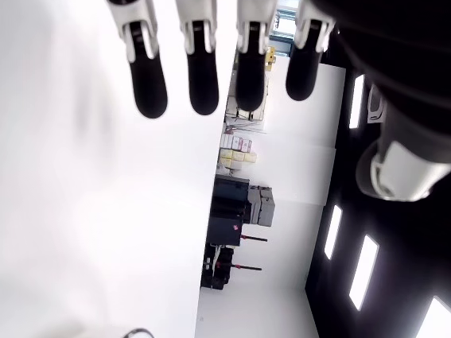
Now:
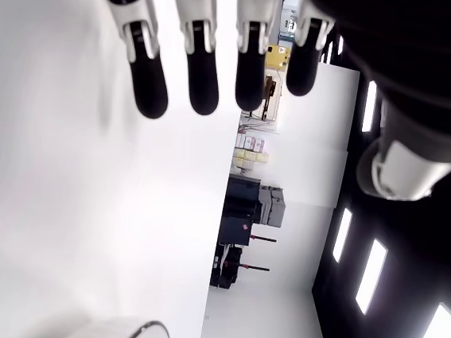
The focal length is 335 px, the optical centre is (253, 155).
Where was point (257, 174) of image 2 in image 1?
[245, 174]
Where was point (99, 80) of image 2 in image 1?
[77, 105]
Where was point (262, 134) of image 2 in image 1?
[249, 134]
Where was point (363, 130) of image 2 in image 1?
[351, 126]
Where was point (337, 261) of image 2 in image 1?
[329, 258]
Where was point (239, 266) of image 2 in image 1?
[231, 266]
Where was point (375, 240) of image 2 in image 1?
[367, 237]
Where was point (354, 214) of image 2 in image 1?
[344, 211]
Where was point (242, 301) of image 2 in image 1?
[236, 301]
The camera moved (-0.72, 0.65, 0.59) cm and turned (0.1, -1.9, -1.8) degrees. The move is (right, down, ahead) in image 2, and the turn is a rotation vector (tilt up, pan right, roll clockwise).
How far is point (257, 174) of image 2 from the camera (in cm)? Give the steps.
Same point in image 1: (245, 174)
Lens distortion: small
With the camera's turn undone = (245, 174) rotated by (-0.1, 1.9, 1.8) degrees = (256, 174)
Disparity in x = 256 - 257 = -1 px, too small to triangulate
Depth: about 455.6 cm
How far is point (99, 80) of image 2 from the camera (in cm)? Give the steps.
Same point in image 1: (77, 105)
Lens distortion: too large to triangulate
Depth: about 11.6 cm
